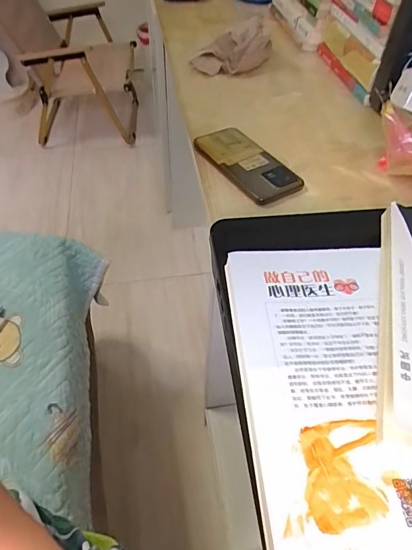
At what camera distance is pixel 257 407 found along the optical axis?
27.4cm

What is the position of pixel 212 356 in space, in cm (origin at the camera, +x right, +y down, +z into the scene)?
(1.6, 18.7, 94.8)

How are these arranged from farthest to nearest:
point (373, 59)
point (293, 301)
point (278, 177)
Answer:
1. point (373, 59)
2. point (278, 177)
3. point (293, 301)

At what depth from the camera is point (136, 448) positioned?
1.285m

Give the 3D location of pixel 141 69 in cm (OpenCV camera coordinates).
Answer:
(-39.4, -125.5, 251.5)

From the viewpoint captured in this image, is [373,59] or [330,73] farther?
[330,73]

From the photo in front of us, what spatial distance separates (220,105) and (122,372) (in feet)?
2.805

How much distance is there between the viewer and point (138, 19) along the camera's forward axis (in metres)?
2.427

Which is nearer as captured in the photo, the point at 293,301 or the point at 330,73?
the point at 293,301

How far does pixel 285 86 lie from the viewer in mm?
788

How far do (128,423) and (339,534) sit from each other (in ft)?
3.817

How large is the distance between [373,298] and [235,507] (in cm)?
73.5

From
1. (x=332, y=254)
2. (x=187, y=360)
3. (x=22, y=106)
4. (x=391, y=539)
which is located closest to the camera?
(x=391, y=539)

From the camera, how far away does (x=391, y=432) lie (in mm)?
251

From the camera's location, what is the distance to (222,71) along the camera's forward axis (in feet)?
2.445

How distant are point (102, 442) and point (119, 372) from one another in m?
0.228

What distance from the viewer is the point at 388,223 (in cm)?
39.6

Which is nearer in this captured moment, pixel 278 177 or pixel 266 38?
pixel 278 177

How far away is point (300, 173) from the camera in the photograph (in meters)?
0.533

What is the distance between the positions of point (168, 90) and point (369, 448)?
41.52 inches

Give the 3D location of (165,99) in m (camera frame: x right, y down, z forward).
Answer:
(-0.119, -0.510, 1.201)

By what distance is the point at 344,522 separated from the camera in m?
0.231

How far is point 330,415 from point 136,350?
104.3 centimetres
